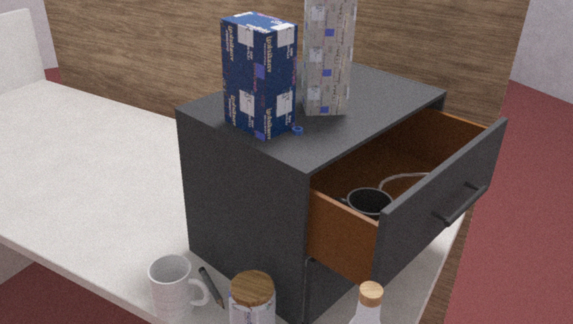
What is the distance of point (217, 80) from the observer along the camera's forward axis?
1.517 metres

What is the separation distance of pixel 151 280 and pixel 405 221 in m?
0.439

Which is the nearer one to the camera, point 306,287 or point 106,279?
point 306,287

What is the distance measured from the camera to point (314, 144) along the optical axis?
77.1 centimetres

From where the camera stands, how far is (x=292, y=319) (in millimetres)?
867

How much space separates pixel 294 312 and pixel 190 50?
0.942 meters

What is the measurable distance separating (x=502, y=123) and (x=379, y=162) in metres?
0.254

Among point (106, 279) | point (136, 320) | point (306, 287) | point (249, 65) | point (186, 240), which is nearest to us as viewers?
point (249, 65)

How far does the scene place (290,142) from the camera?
0.775 metres

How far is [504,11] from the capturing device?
104.0 centimetres

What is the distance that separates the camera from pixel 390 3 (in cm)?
115.0

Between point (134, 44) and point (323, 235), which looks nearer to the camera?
point (323, 235)

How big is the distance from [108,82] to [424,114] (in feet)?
3.978

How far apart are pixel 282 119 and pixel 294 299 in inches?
11.92

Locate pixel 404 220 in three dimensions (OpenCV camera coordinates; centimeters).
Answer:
(16.3, 8.1, 69.0)

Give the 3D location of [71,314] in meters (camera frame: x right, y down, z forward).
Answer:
(-0.768, 0.544, 1.779)

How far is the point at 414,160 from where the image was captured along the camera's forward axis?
3.410 feet

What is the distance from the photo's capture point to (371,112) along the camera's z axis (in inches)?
34.48

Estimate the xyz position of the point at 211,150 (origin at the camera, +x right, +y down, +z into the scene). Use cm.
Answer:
(-12.6, -1.9, 84.2)

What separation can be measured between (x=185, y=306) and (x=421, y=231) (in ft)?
1.404

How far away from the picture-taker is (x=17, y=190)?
121.2 cm

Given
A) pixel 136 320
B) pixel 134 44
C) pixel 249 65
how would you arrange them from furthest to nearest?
1. pixel 136 320
2. pixel 134 44
3. pixel 249 65

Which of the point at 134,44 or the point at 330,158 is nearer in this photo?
the point at 330,158
